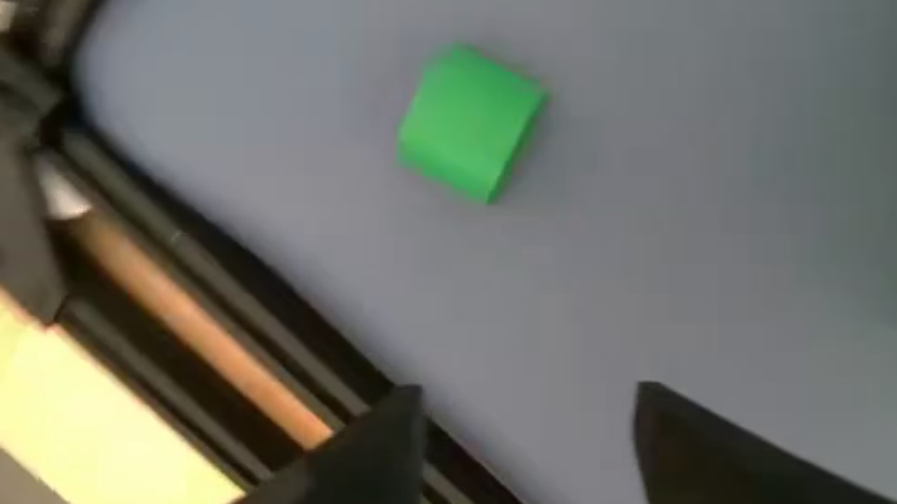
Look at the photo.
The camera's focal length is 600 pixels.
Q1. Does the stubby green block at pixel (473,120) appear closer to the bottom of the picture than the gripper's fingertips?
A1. No

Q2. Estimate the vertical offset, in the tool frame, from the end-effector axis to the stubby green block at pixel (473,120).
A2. 0.047m up

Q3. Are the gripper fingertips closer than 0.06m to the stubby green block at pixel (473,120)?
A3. No

